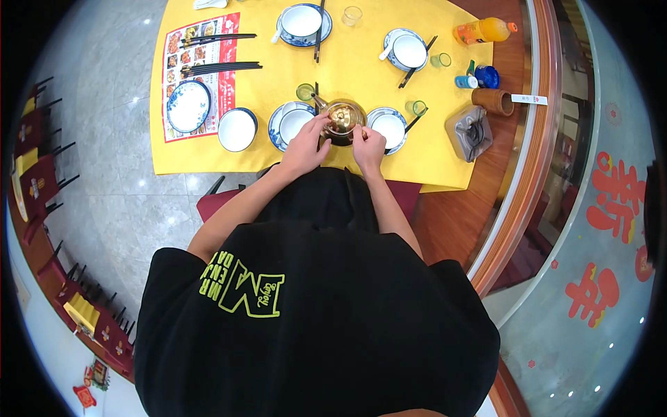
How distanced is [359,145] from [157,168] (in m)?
0.722

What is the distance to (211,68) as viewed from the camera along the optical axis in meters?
0.464

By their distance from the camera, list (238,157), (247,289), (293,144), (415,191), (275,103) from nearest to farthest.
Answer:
(247,289)
(293,144)
(275,103)
(238,157)
(415,191)

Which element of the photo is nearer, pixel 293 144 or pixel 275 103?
pixel 293 144

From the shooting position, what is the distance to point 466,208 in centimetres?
83.5

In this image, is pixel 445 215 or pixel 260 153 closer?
pixel 260 153

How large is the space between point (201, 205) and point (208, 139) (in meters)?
0.577

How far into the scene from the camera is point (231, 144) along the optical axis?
504 millimetres

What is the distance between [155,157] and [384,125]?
81.4 centimetres

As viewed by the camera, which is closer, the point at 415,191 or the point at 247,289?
the point at 247,289

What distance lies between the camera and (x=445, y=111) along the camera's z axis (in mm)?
643

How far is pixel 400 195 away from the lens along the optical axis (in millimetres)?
991

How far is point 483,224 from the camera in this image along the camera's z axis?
74.0 centimetres

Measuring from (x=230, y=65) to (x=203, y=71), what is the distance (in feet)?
0.306

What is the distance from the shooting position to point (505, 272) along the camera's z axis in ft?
3.328

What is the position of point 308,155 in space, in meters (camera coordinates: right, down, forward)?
(-0.057, -0.126, 0.448)

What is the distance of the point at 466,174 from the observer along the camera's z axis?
2.603 feet

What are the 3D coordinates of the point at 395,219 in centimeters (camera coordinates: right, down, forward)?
(13.8, 1.2, 47.4)

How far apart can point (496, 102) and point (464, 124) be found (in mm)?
163

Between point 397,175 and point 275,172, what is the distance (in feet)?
1.548

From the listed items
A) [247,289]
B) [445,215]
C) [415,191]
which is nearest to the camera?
[247,289]

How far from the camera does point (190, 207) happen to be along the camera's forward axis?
1447 mm

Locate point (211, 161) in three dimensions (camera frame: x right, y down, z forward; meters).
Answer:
(-0.415, -0.179, 0.618)
